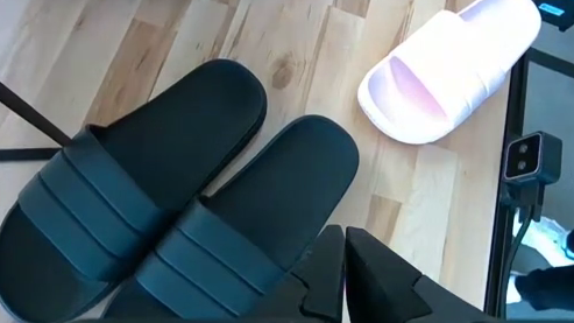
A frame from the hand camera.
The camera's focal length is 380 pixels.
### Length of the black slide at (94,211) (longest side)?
25.5 centimetres

